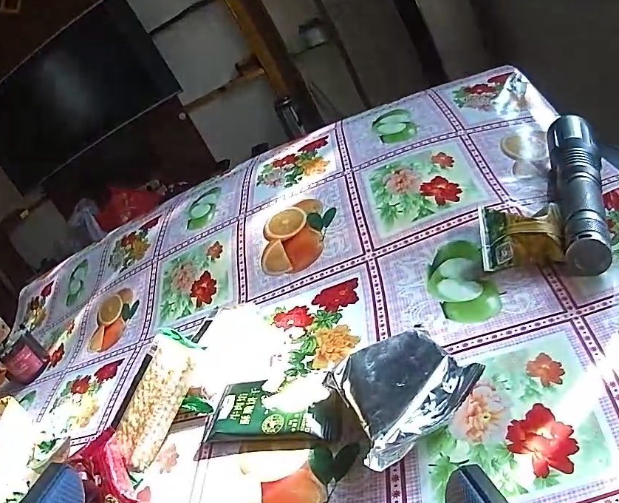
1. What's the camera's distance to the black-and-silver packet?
approximately 0.215 m
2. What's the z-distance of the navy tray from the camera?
I don't see any navy tray in this image.
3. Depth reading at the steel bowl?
I'd need a view that shows the steel bowl, and this one doesn't.
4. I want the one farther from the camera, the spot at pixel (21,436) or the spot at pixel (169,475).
the spot at pixel (21,436)
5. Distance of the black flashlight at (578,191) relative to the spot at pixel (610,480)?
approximately 0.196 m
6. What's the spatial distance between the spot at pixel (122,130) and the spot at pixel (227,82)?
approximately 0.646 m
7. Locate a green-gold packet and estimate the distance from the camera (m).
(518,240), 0.286 m
